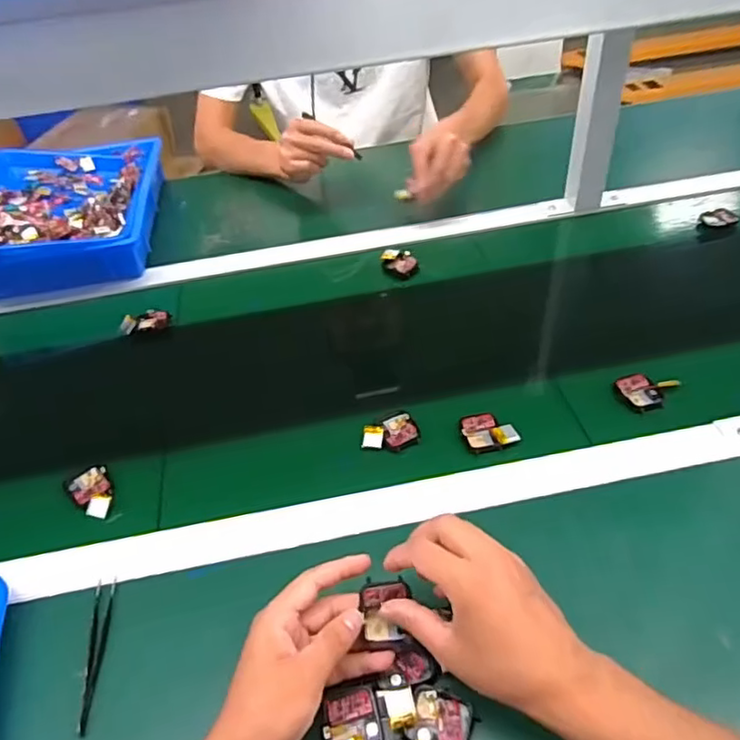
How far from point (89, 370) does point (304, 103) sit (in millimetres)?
716

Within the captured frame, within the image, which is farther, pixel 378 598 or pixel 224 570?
pixel 224 570

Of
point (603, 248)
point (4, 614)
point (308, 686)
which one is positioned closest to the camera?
point (308, 686)

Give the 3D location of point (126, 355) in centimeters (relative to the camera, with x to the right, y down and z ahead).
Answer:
(-51.2, -3.0, 127.3)

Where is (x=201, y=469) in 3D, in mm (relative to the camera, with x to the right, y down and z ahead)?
(-161, 95, 580)

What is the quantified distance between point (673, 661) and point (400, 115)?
0.939m

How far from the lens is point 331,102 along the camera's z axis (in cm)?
104.8

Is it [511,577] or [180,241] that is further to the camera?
[180,241]

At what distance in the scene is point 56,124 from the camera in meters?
2.213

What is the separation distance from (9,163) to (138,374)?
50.1cm

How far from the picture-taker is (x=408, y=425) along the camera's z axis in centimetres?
59.4

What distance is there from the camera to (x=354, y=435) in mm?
597

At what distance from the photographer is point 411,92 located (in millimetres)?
1054

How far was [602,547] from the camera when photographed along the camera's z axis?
51.2cm

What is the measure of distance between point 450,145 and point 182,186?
18.47 inches

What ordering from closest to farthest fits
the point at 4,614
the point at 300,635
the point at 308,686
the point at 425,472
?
the point at 308,686
the point at 300,635
the point at 4,614
the point at 425,472

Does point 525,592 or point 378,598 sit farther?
point 378,598

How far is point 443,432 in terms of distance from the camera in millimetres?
590

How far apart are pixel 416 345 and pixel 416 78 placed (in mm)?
525

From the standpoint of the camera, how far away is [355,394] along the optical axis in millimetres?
1257

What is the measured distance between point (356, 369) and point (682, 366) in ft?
2.420

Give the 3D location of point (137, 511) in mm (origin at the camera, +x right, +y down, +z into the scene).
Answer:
(-215, 131, 561)

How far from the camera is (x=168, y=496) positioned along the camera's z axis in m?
0.566
